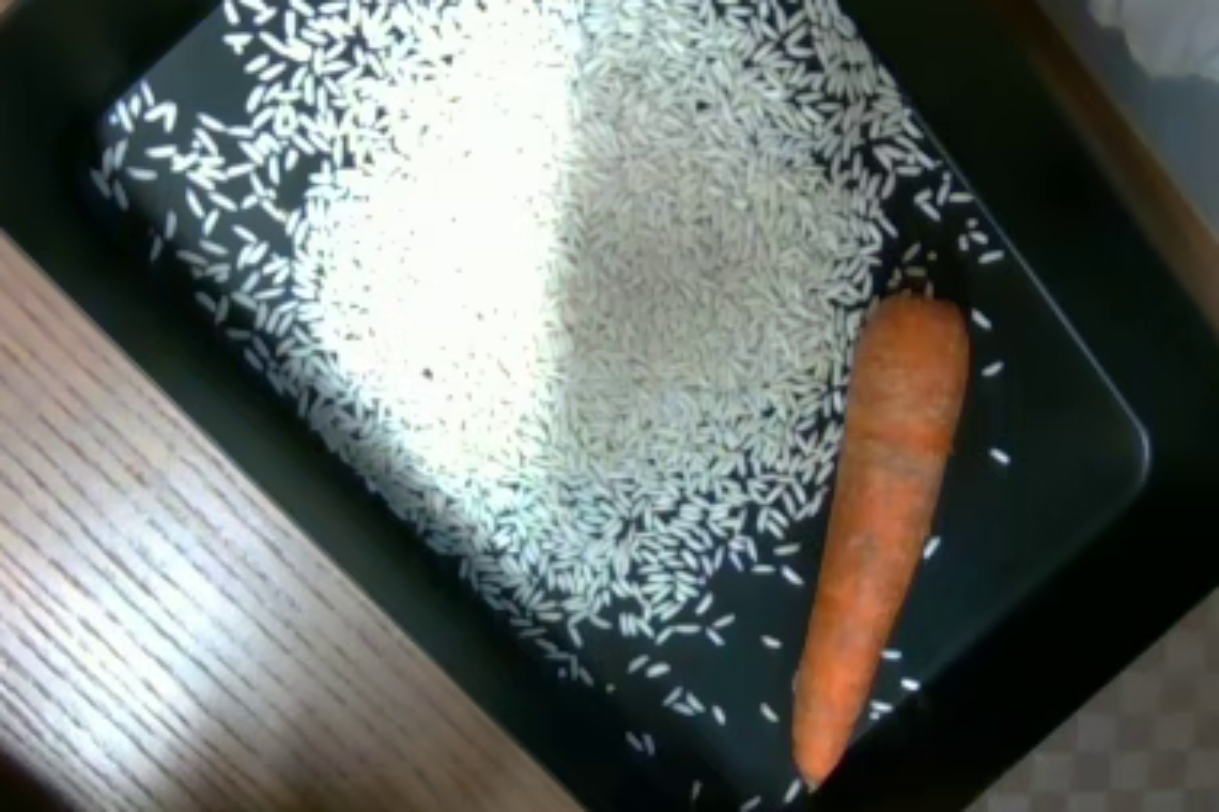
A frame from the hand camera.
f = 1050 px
Where would the black tray at pixel <1098, 534> land, top or bottom, once the image is given a quarter-turn clockwise?
bottom

Where should a highlight box go to cover the carrot, right or left?
right

Which side of centre, left or right, is the only one the part of the black tray at pixel <1098, 534> is absent from?
left

